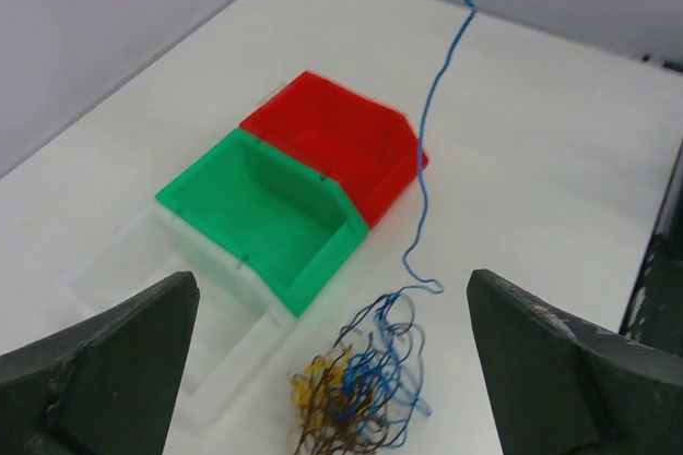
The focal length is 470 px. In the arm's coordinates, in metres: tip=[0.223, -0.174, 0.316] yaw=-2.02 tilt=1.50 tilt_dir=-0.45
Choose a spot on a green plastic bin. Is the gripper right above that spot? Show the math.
Green plastic bin: pixel (277, 214)
Going straight down, the gripper lands at: (350, 447)
Error right in the picture ≈ -0.077 m
Error up in the picture ≈ 0.247 m
Picture right, in the arm's axes = (cos(yaw), sin(yaw)) = (cos(-2.02), sin(-2.02)) = (-0.434, -0.901)
Picture up, in the arm's axes = (-sin(yaw), cos(yaw)) = (0.901, -0.434)
Move = error right × picture right + error up × picture up = -0.077 × (-0.434, -0.901) + 0.247 × (0.901, -0.434) = (0.256, -0.038) m
Target = tip + move = (0.223, -0.174) + (0.256, -0.038) = (0.479, -0.212) m
Distance to move = √(0.256² + (-0.038)²) = 0.259 m
Lined up (within 0.02 m)? 0.259 ≥ 0.02, so no
